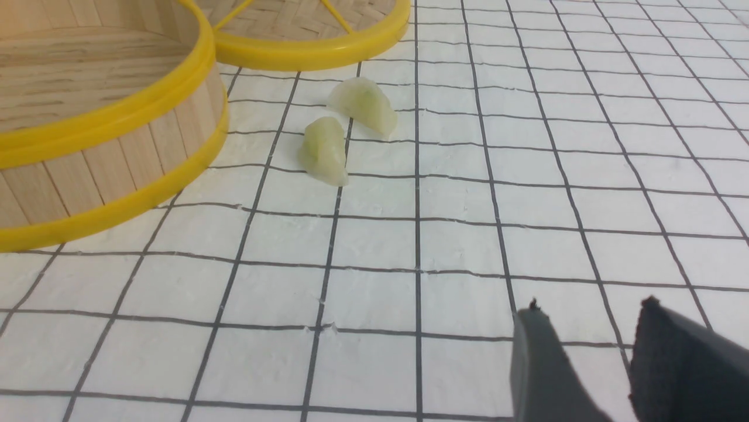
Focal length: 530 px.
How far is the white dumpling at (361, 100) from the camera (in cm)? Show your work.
Actual size ≈ 5.0 cm
Opposite edges: (336, 86), (396, 119)
Apparent size = √((396 - 336)² + (119 - 86)²) = 68 px
Depth = focal length × actual size / apparent size = 530 × 5.0 / 68 = 39.0 cm
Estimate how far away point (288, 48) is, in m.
0.429
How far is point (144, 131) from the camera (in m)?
0.285
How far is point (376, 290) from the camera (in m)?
0.274
